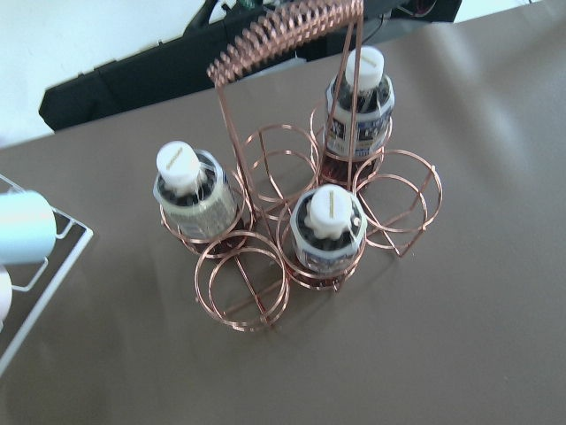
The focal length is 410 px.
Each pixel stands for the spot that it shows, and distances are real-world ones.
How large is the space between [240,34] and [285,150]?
0.662 ft

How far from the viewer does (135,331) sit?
478 millimetres

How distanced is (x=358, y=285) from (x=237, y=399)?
0.186 metres

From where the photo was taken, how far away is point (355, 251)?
0.350 meters

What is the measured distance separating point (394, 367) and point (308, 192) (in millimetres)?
242

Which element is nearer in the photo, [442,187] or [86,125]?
[442,187]

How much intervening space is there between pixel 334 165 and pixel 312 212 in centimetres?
17.4

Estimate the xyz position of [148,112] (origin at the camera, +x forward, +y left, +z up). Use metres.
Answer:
(0.577, 0.190, 0.143)

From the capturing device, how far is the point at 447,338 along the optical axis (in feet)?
1.513

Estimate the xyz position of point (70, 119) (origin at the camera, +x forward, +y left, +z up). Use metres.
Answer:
(0.630, 0.327, 0.145)

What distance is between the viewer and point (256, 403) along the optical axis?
447 millimetres

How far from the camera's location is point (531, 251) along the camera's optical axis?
0.491 m

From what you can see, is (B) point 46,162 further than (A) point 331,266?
Yes

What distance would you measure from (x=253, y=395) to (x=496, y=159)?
0.418m

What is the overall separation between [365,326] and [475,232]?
0.178 metres

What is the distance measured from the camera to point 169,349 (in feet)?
1.540

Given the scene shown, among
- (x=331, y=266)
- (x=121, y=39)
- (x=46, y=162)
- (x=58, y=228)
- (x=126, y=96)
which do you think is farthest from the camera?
(x=121, y=39)

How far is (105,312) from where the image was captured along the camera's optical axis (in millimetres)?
486

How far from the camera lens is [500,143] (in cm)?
54.1

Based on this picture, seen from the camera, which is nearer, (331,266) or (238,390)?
(331,266)

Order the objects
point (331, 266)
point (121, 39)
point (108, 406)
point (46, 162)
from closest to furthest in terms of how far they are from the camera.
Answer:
point (331, 266) → point (108, 406) → point (46, 162) → point (121, 39)

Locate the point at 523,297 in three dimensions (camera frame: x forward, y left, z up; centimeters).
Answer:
(47.3, -27.6, -9.5)

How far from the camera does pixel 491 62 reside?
584mm
